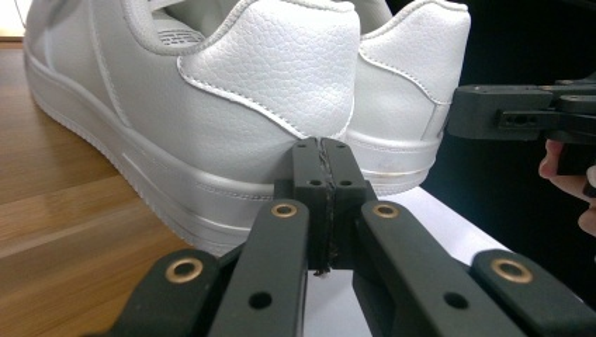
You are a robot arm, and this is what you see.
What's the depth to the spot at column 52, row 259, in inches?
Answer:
11.5
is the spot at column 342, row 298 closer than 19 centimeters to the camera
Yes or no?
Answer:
no
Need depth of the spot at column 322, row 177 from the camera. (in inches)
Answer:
3.5
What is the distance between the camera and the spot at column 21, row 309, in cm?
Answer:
25.4
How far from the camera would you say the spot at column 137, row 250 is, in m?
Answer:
0.321
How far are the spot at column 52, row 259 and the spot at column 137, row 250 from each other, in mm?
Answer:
73
